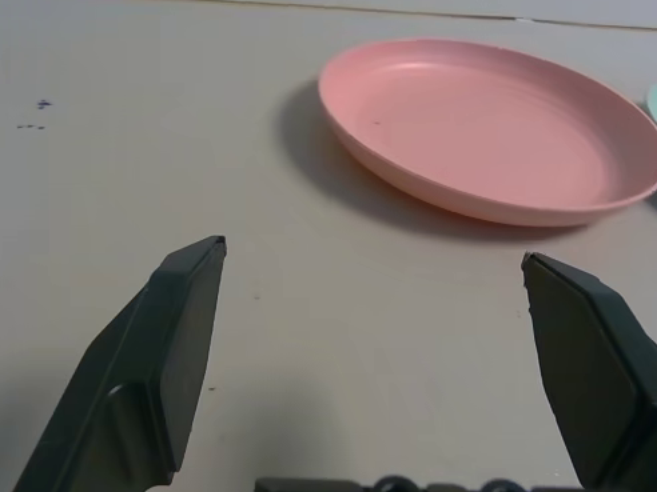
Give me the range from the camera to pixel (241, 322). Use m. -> around 0.214 m
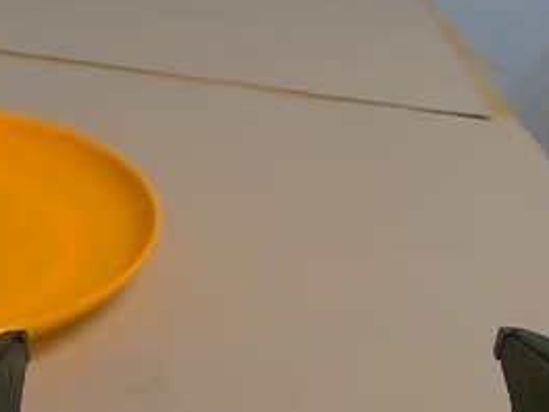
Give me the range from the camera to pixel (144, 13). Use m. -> around 0.623 m
